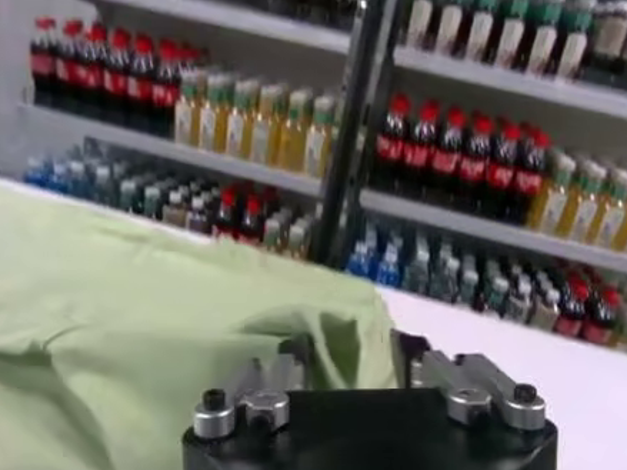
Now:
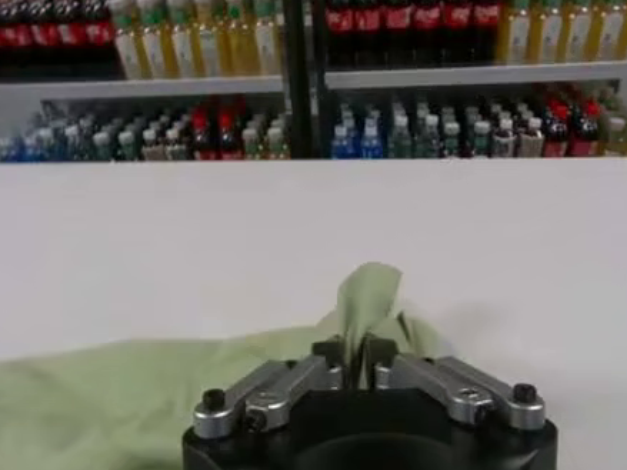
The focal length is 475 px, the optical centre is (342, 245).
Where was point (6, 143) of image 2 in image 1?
[35, 164]
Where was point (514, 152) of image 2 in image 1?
[528, 318]
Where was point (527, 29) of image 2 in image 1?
[563, 206]
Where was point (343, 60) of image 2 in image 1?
[382, 184]
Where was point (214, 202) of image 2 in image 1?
[224, 289]
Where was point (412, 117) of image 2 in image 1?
[433, 255]
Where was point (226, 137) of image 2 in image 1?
[248, 222]
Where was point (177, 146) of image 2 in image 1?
[199, 216]
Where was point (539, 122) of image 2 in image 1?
[557, 295]
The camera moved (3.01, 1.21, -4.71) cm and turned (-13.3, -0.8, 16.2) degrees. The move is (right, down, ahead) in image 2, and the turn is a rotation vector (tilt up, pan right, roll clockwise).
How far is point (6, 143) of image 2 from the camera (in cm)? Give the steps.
Match in image 1: (35, 164)
Lens distortion: small
Corrected for the turn = (35, 164) rotated by (13.3, 0.8, -16.2) degrees = (4, 141)
Disparity in x = 4 − 6 = -2 px, too small to triangulate
Depth ≈ 137.0 cm
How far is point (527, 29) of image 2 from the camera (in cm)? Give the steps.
Match in image 1: (563, 206)
Lens distortion: small
Corrected for the turn = (563, 206) rotated by (13.3, 0.8, -16.2) degrees = (548, 24)
Disparity in x = 548 − 527 = 21 px
Pixels from centre = 548 − 342 = 206 px
Depth = (focal length × move right − pixels from centre × move ahead) / disparity = (475 × 3.01 − 206 × (-4.71)) / 21 = (1429.75 − (-970.26)) / 21 = 2400.01 / 21 = 114.3 cm
